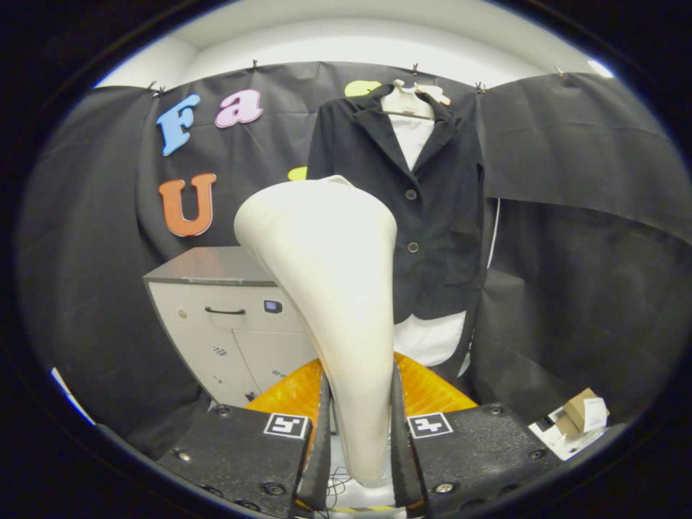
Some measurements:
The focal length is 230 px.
The distance from the camera to point (189, 239) is 62 cm.
The distance from the camera to point (189, 218) is 60 cm.
The distance from the camera to point (352, 369) is 10 cm.
The distance from the camera to point (251, 111) is 51 cm.
